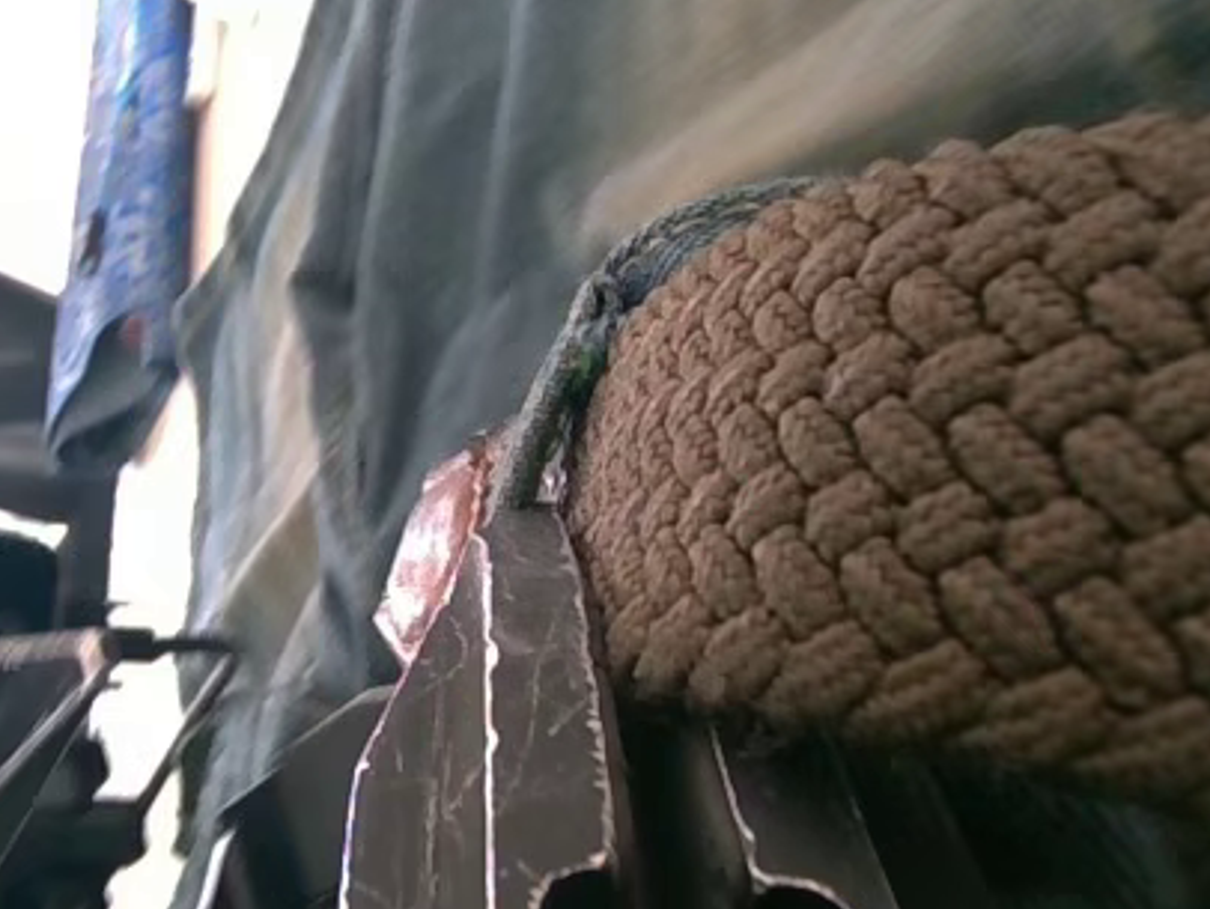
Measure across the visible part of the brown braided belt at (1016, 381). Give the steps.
Physical span ~ 3.3 cm
Edge pixels: (1016, 138), (1016, 767)
Span in pixels = 767 - 138 = 629 px
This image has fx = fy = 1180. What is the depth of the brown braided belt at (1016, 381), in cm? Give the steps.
Distance = focal length * physical span / span in pixels = 1180 * 3.3 / 629 = 6.2 cm
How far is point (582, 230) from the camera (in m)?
0.20
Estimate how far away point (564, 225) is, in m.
0.20
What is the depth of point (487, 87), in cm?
23.9
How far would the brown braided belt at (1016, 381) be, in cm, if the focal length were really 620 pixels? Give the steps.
Distance = focal length * physical span / span in pixels = 620 * 3.3 / 629 = 3.3 cm
